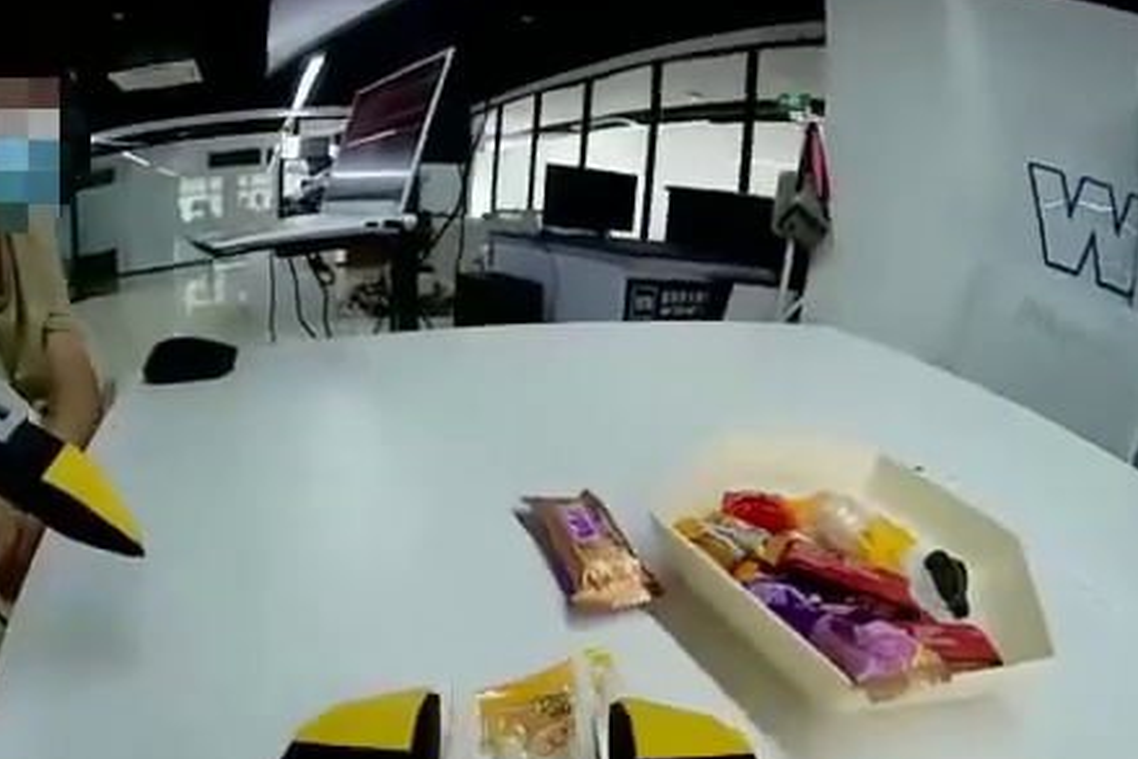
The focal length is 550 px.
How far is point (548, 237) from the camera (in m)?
2.563
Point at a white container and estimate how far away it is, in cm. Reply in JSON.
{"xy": [781, 464], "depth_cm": 29.6}
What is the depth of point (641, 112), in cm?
365.0
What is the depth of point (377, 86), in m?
0.737
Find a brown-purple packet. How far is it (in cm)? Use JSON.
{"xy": [602, 573], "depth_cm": 21.8}
